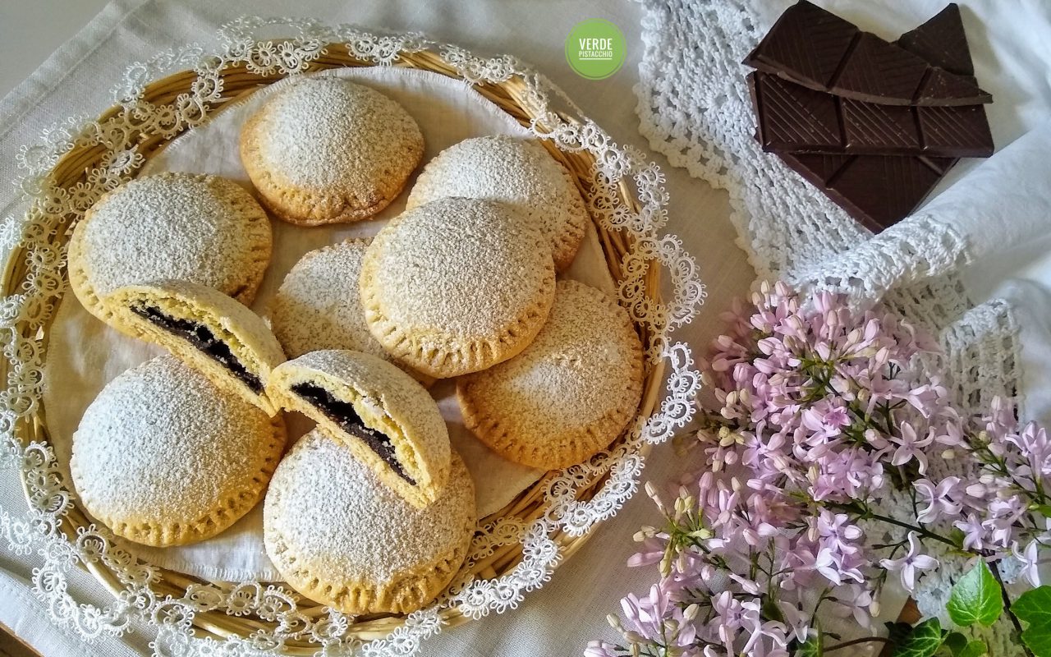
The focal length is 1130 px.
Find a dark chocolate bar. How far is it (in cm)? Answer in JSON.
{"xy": [862, 124], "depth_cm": 48.4}
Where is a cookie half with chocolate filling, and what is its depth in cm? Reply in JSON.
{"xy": [372, 416], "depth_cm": 39.2}
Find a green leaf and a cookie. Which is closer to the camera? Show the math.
Green leaf: pixel (975, 597), depth ≈ 36.5 cm
Cookie: pixel (172, 454), depth ≈ 42.3 cm
Compare the depths: 36.5 < 42.3
Closer: green leaf
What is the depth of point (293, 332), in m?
0.441
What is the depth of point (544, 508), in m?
0.438
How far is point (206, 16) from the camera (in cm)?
51.8
